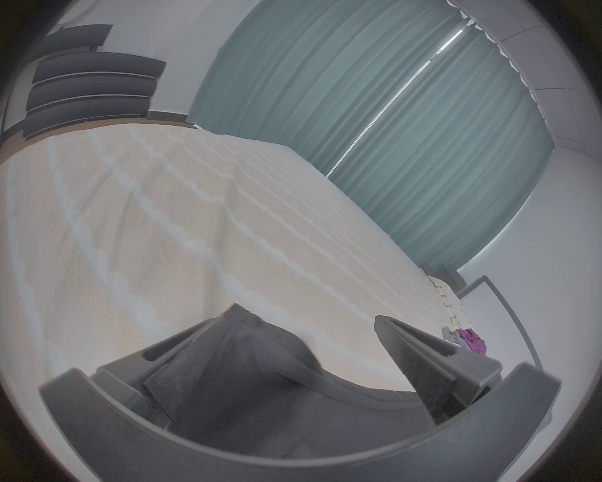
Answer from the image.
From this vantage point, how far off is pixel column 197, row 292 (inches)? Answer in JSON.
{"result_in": 4.7}
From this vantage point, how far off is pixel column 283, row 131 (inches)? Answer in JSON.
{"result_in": 49.4}
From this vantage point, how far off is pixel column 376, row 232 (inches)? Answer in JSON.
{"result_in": 31.1}
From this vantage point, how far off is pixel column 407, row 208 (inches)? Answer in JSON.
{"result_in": 49.5}
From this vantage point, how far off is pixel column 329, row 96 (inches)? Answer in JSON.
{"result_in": 40.2}
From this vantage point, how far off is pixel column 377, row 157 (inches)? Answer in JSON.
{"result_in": 44.7}
